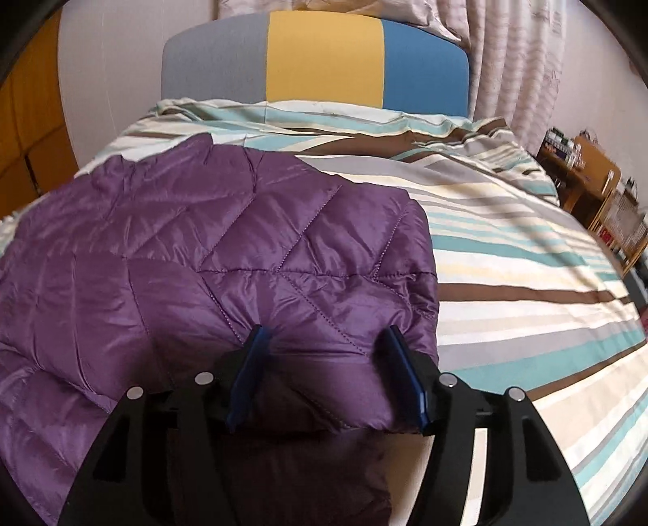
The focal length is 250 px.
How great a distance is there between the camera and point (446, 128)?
0.676 meters

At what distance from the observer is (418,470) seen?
0.080m

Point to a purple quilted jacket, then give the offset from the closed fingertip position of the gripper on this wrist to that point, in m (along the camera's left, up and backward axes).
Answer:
(211, 251), offset (0.069, 0.048, -0.011)

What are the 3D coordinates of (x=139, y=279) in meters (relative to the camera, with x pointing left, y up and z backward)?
(0.110, -0.006, -0.119)

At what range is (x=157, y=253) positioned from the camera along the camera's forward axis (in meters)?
0.134

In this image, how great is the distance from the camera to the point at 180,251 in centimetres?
13.7

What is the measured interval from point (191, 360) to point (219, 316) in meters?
0.027

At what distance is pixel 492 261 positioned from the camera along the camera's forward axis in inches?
7.17

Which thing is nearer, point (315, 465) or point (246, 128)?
point (315, 465)

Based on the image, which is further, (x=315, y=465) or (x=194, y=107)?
(x=194, y=107)

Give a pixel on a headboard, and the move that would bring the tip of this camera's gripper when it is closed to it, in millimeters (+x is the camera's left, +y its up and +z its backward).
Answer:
(324, 61), offset (1, 693, -450)

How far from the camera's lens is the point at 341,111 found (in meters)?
0.658

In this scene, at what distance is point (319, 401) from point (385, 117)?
830 millimetres

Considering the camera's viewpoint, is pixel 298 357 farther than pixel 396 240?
No

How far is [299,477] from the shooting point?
0.076 m

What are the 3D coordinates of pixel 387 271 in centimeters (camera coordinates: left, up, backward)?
(-3.5, -0.1, -13.4)

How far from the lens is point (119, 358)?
8.8 centimetres

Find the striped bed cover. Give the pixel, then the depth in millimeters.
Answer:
[506, 251], 193 millimeters

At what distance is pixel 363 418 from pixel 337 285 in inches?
2.64

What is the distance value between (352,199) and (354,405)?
123 millimetres
